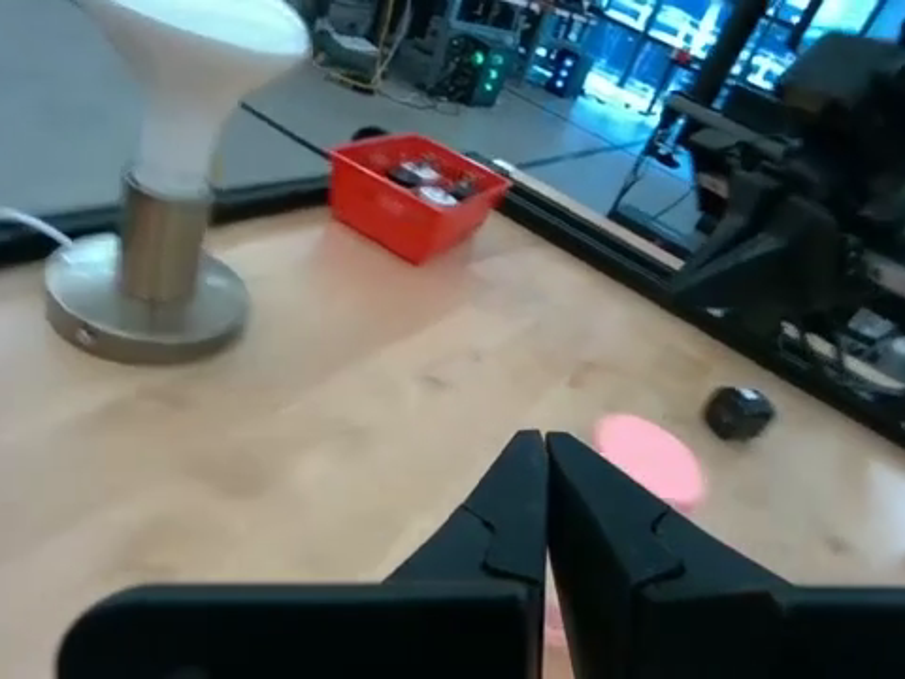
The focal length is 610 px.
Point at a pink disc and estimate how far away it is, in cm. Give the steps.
Position in the image: (649, 453)
Edge pixels: (601, 418), (702, 494)
Size in pixels = √((702 − 601)² + (494 − 418)²) = 126 px
True size ≈ 4.4 cm
Depth = focal length × true size / size in pixels = 610 × 4.4 / 126 = 21.3 cm
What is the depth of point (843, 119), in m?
0.273
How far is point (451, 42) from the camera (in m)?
4.693
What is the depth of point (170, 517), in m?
0.242
